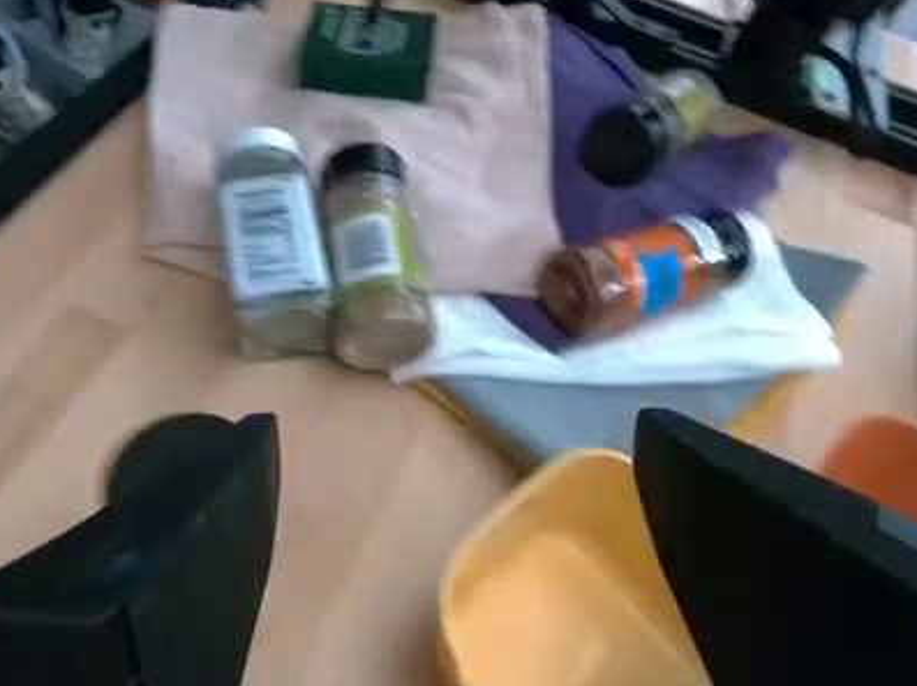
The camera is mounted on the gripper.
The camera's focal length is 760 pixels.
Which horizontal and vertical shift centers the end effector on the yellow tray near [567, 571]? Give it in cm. Just 6.8 centimeters to the right and 14.8 centimeters down.
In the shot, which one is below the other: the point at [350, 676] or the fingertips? The point at [350, 676] appears below the fingertips in the shot.
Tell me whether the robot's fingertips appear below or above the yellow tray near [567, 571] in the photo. The robot's fingertips appear above the yellow tray near [567, 571] in the photo.
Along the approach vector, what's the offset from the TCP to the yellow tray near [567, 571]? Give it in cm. 16.3 centimeters from the fingertips.
